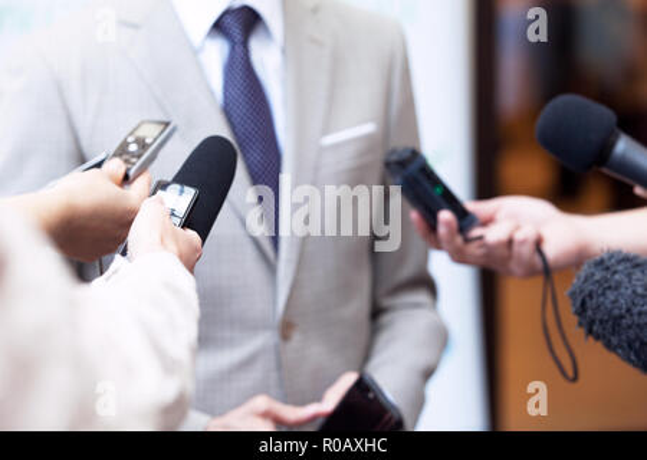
Query: Figure out the length of the white pocket square. Measure in m.
Result: 0.08
Query: Edge to edge, how wide is the necktie knot (m)?
Result: 0.05
Query: How far is the necktie knot at (x=237, y=25) to the white pocket square at (x=348, y=134) (m)?
Result: 0.23
